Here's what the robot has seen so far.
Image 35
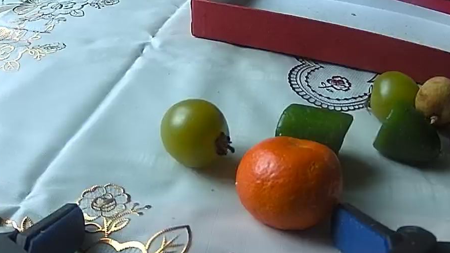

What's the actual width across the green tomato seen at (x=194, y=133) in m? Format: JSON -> {"estimate_m": 0.03}
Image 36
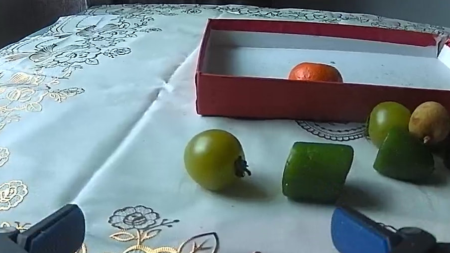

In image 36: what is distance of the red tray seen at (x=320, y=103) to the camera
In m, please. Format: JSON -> {"estimate_m": 0.27}
